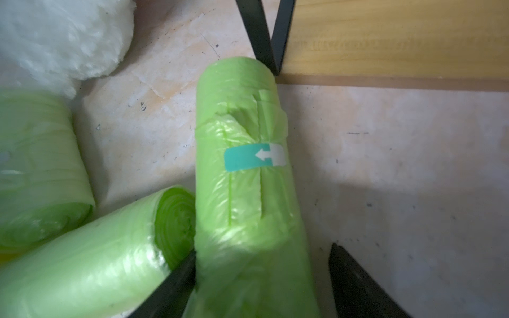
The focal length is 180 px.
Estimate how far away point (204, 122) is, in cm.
9.0
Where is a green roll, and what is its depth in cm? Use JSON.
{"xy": [92, 273], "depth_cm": 9.0}
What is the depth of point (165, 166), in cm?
14.4
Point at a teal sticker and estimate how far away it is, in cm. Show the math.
Pixel: (251, 156)
Edge pixels: (224, 159), (284, 153)
Span in the image = √((284 - 224)² + (159 - 153)²) = 60 px
Actual span ≈ 2.8 cm
Distance from the camera = focal length · actual span / span in the image = 180 · 2.8 / 60 = 8.4 cm
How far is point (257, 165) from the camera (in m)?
0.078
